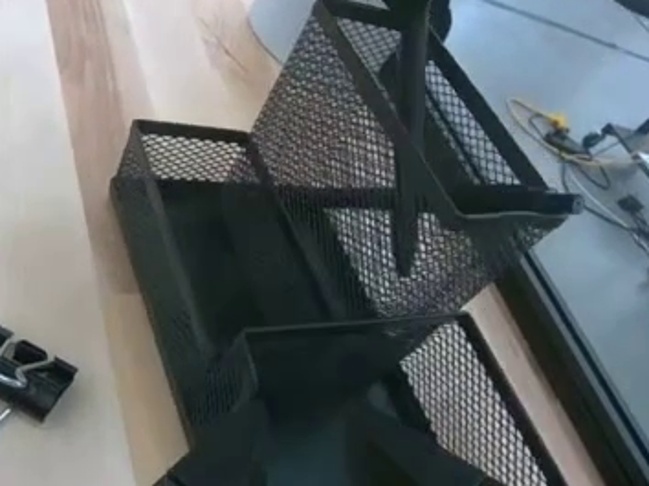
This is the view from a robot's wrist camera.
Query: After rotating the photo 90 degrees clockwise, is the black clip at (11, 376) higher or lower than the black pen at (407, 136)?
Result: higher
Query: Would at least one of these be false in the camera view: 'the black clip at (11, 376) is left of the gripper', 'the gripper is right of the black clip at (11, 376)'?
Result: no
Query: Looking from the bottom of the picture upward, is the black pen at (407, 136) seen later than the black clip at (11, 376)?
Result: yes
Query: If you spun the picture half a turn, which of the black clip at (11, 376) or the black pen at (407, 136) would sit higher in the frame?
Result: the black clip
